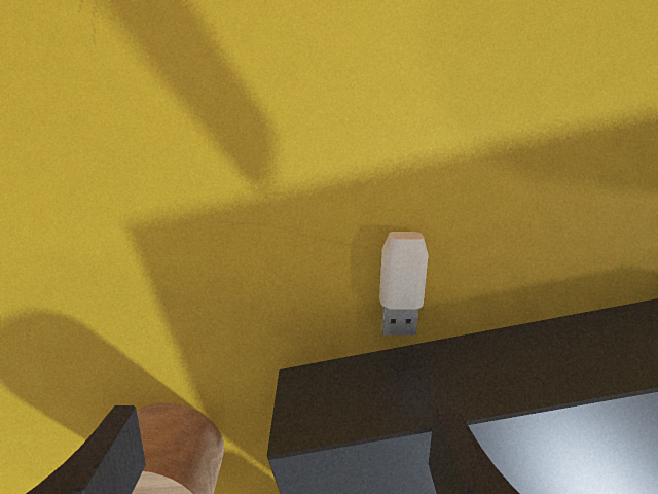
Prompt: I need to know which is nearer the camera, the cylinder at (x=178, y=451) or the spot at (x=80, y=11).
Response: spot at (x=80, y=11)

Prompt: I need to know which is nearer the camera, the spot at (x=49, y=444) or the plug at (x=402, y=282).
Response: plug at (x=402, y=282)

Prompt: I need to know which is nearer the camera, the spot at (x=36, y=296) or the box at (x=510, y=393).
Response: box at (x=510, y=393)

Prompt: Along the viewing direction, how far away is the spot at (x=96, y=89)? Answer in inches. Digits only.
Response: 4.9

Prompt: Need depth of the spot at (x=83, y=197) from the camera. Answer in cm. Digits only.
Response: 13.6

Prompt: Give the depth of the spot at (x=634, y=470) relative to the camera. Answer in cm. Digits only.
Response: 12.8

